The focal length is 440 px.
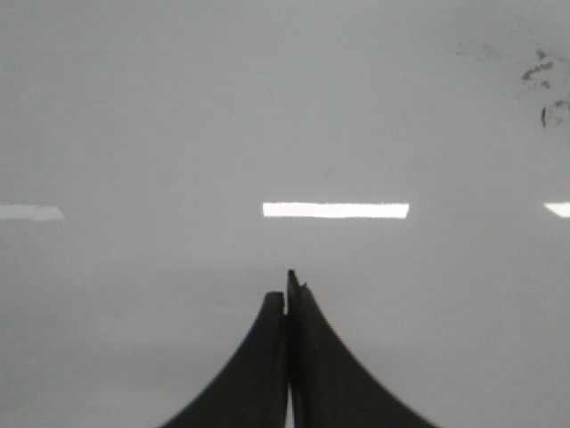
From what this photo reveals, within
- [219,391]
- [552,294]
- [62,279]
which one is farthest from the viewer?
[62,279]

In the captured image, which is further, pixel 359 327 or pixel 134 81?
pixel 134 81

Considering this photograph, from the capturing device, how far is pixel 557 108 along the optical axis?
32.5cm

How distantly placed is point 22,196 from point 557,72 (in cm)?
41.4

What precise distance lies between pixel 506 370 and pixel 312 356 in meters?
0.29

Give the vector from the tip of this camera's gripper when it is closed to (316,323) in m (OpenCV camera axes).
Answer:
(0.004, -0.007, -0.023)

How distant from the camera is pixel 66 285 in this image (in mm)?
338

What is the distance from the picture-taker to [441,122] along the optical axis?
327 mm

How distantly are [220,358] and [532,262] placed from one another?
23.7 cm

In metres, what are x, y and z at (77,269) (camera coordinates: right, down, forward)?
(-0.157, 0.050, 0.337)

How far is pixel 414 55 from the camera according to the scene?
0.33 m

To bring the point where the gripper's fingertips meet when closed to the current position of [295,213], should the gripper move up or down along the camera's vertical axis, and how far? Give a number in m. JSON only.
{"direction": "up", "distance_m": 0.025}

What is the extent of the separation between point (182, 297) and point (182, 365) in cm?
5.0

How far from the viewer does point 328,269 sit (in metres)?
0.32

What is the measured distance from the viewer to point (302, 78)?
13.15 inches

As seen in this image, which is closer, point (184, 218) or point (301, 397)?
point (301, 397)

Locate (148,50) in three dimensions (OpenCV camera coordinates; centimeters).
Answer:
(-10.4, -11.9, 34.4)

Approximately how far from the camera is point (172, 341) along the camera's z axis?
330 mm

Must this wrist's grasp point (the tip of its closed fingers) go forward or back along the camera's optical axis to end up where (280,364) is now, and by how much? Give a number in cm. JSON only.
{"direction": "back", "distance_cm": 3.4}

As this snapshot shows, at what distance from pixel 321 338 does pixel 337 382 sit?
1.5 cm

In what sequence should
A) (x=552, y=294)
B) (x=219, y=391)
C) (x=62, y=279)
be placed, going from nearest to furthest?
(x=219, y=391), (x=552, y=294), (x=62, y=279)

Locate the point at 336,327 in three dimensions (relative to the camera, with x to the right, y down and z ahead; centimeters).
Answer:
(4.0, 9.1, 32.2)

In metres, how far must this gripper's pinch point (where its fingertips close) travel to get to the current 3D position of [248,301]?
0.22

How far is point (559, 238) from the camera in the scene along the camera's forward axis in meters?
0.32

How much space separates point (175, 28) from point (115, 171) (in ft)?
0.40

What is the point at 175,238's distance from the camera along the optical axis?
0.33 meters

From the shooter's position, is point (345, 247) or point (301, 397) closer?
point (301, 397)
